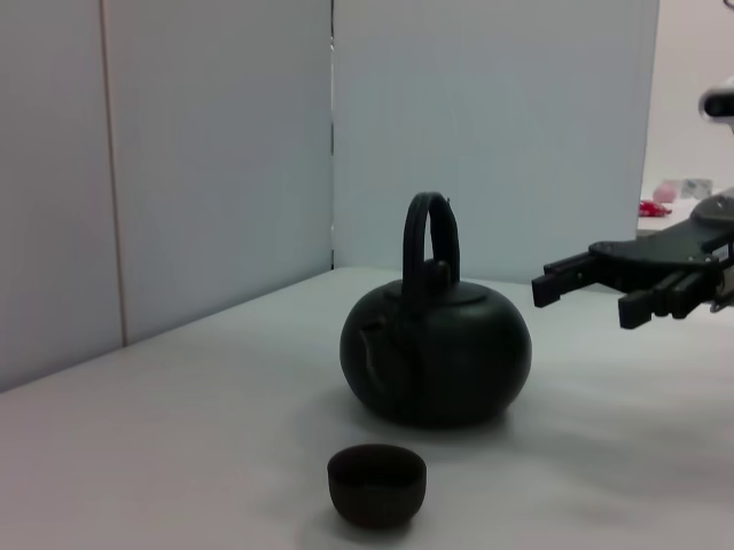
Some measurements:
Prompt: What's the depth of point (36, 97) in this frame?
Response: Approximately 53.9 centimetres

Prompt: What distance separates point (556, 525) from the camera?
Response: Approximately 36.1 centimetres

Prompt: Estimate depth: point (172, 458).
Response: Approximately 43.4 centimetres

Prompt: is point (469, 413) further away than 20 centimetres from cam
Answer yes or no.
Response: Yes

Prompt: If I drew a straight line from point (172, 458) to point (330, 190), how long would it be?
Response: Approximately 60.7 centimetres

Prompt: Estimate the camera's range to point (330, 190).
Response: Approximately 98.8 centimetres

